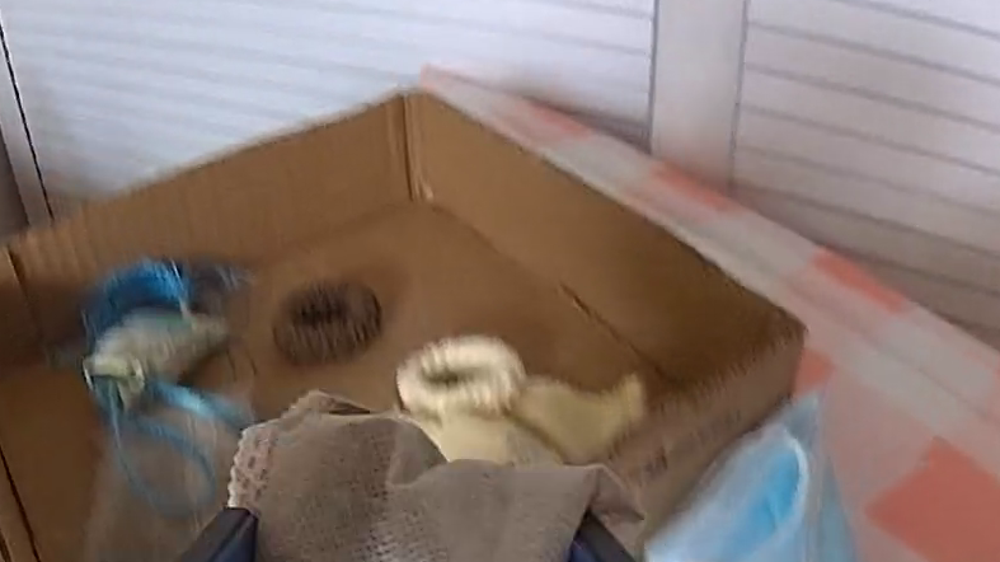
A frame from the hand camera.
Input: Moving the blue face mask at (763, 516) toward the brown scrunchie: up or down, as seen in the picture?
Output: up
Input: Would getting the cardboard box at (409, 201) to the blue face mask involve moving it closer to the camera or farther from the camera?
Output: closer
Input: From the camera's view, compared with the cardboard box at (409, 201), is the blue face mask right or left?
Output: right
